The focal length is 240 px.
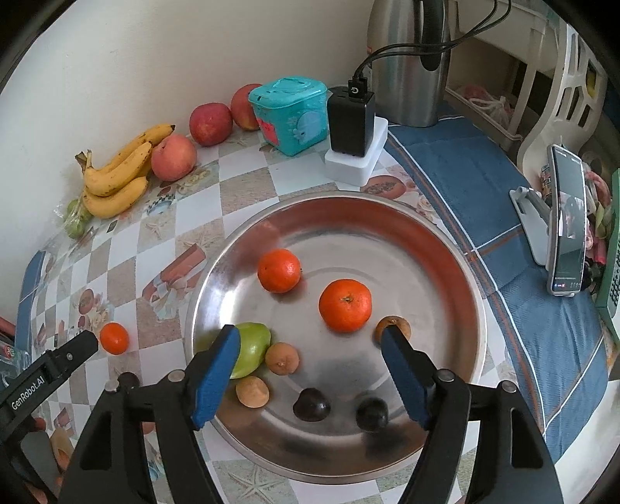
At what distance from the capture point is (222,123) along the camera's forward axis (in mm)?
300

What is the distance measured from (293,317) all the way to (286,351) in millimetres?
38

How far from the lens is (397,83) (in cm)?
25.1

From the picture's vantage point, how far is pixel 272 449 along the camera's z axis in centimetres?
13.4

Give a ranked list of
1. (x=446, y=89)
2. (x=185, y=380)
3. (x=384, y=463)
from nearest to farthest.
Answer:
(x=185, y=380) → (x=384, y=463) → (x=446, y=89)

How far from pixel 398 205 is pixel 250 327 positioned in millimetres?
157

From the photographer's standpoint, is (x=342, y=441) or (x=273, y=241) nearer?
(x=342, y=441)

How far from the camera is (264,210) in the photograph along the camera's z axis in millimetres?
207

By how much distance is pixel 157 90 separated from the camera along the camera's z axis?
267 mm

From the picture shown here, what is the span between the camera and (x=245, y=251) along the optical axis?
20.7 centimetres

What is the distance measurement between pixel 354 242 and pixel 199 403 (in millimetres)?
185

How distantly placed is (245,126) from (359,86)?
0.719 ft

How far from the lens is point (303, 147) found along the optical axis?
278 millimetres

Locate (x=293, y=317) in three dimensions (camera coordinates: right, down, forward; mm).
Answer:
(-13, 43, 197)

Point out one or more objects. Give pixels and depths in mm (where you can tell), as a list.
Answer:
- green fruit (252,349): 161 mm
- steel plate (457,271): 162 mm
- steel kettle (411,62)
- black charger (351,120): 188 mm
- stand (535,234)
- teal box (289,114): 228 mm

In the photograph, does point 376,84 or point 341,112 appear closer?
point 341,112

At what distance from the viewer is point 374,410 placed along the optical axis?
136 millimetres

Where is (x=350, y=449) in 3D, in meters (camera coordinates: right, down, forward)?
(0.031, 0.136, 0.137)
